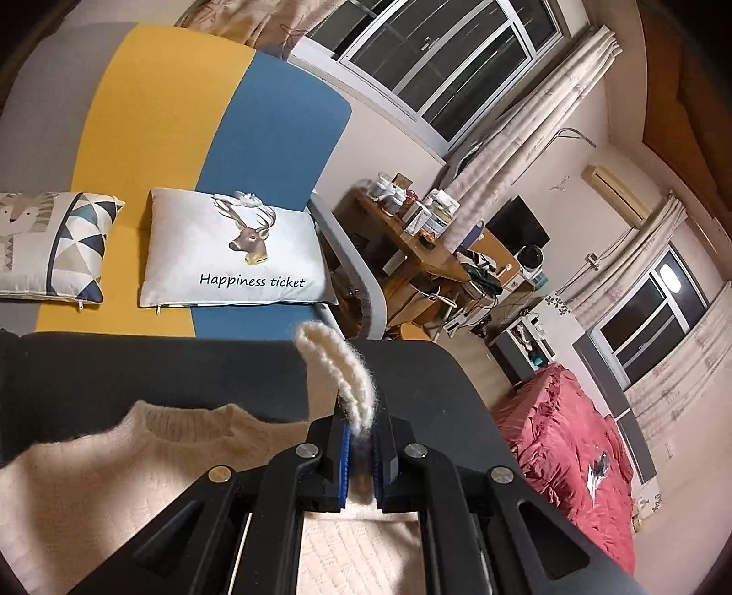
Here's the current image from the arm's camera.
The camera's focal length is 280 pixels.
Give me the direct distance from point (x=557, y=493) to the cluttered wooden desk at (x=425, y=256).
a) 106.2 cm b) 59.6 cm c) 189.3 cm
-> a)
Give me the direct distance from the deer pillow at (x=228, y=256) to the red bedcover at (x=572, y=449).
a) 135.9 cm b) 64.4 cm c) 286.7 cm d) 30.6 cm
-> a)
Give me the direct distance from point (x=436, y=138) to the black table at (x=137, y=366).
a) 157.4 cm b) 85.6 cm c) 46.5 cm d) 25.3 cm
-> a)
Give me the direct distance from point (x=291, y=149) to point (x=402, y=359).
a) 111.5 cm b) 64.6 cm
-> b)
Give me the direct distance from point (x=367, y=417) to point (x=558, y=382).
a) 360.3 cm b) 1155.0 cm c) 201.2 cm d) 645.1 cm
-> c)
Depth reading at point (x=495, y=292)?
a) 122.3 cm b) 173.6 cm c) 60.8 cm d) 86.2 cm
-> b)
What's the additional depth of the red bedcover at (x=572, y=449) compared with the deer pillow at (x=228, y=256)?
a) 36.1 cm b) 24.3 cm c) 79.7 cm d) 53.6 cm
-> b)
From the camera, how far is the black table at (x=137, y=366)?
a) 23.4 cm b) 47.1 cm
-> a)
